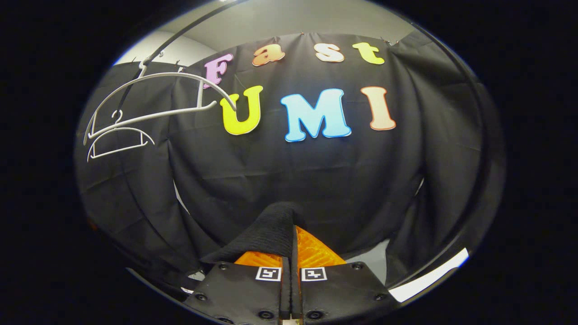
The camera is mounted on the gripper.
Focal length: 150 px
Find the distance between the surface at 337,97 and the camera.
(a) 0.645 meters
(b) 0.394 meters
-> a
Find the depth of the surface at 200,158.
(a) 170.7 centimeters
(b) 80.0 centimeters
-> b
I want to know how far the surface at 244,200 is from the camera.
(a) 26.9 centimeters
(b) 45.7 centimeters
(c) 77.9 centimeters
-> c
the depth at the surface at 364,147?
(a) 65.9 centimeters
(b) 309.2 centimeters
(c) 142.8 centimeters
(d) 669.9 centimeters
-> a
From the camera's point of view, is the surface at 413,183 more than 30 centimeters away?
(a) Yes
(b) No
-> a
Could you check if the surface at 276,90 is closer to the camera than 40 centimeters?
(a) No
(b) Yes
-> a
